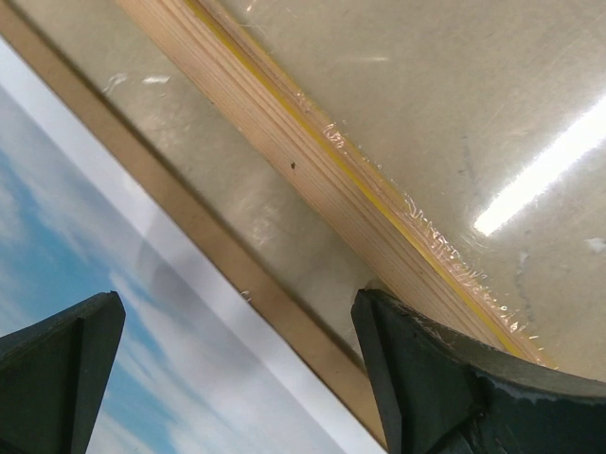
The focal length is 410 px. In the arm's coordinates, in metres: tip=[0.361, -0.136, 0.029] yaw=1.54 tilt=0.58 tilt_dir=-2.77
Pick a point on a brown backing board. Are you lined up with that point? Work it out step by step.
Brown backing board: pixel (321, 354)
Going straight down, the gripper lands at: (249, 286)
Offset right in the picture: about 0.029 m
Offset up in the picture: about -0.026 m
Picture right, in the arm's axes = (cos(yaw), sin(yaw)) = (cos(1.54), sin(1.54)) = (0.031, 1.000)
Picture up, in the arm's axes = (-sin(yaw), cos(yaw)) = (-1.000, 0.031)
Move = offset right * picture right + offset up * picture up = 0.029 * (0.031, 1.000) + (-0.026) * (-1.000, 0.031) = (0.027, 0.028) m
Target = tip + move = (0.361, -0.136) + (0.027, 0.028) = (0.388, -0.108) m
Distance to move = sqrt(0.027^2 + 0.028^2) = 0.039 m
Lined up (within 0.02 m)? 0.039 >= 0.02, so no
